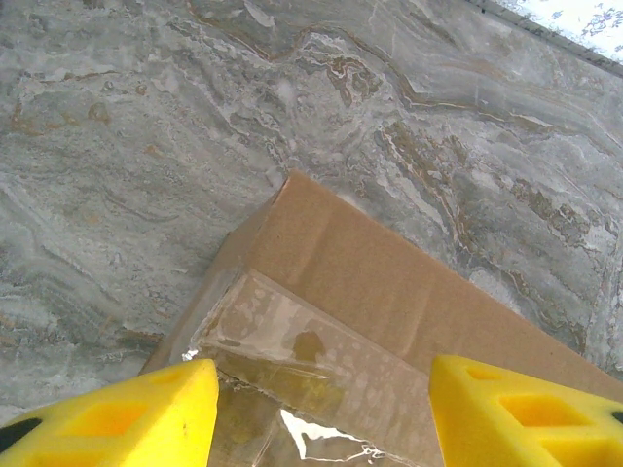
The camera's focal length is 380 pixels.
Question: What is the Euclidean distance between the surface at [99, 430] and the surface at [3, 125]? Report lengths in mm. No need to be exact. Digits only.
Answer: 257

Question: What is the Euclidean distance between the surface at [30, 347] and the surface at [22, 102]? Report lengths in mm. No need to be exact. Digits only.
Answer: 157

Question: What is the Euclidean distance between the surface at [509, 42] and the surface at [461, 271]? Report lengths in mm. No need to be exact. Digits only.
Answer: 283

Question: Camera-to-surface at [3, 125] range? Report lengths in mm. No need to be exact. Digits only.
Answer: 241

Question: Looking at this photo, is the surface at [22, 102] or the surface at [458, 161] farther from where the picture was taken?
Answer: surface at [458, 161]

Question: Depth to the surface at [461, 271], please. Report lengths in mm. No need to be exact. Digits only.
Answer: 358

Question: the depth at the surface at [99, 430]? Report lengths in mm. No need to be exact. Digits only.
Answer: 70

